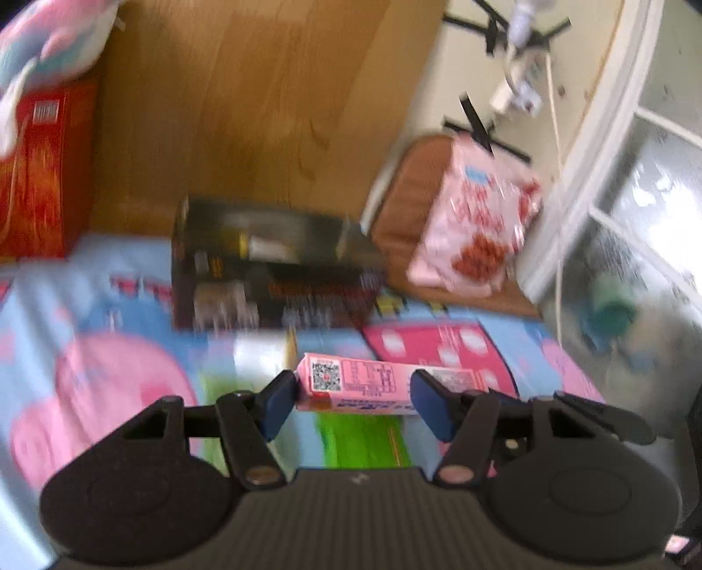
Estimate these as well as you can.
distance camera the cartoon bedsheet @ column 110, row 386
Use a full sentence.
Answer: The camera is separated from the cartoon bedsheet @ column 110, row 386 by 18.9 cm.
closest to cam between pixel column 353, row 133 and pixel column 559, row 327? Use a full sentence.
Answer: Comparing pixel column 353, row 133 with pixel column 559, row 327, the nearer to the camera is pixel column 353, row 133.
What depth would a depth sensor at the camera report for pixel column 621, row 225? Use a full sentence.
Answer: The range from the camera to pixel column 621, row 225 is 50.9 cm.
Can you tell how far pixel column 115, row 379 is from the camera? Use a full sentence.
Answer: Relative to the camera, pixel column 115, row 379 sits at a depth of 19.5 cm.
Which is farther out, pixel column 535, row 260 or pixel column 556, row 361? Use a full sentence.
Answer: Depth comparison of pixel column 535, row 260 and pixel column 556, row 361: the farther is pixel column 535, row 260.
